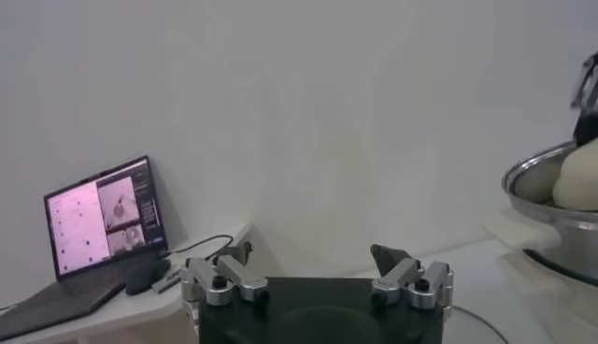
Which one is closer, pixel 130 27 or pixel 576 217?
pixel 576 217

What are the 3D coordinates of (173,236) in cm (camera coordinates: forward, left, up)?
(85.9, 35.1, -16.7)

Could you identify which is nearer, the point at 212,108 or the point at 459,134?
the point at 459,134

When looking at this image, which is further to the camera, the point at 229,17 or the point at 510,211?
the point at 229,17

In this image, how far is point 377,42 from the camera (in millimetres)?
666

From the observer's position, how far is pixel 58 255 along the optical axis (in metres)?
0.878

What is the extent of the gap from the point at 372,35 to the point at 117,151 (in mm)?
733

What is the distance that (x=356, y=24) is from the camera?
668mm

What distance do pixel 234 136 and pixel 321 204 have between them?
10.85 inches

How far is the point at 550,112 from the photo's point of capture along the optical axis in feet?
2.031

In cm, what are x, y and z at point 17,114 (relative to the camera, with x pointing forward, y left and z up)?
(90.4, 83.4, 18.5)

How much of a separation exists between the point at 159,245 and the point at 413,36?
30.59 inches

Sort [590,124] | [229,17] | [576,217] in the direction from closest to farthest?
[576,217] → [590,124] → [229,17]

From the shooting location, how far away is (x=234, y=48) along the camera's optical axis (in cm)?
73.7

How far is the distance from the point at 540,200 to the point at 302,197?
0.468 meters

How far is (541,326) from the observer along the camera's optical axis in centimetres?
43.0

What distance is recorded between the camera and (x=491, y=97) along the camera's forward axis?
0.637m

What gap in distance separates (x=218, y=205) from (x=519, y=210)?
0.658m

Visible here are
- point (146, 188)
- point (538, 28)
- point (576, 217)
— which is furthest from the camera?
point (146, 188)

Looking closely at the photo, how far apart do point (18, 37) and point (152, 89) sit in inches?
17.42

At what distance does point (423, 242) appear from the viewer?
0.715 m

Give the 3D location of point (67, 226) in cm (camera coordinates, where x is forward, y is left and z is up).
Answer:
(87.7, 66.5, -14.2)

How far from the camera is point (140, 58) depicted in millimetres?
796
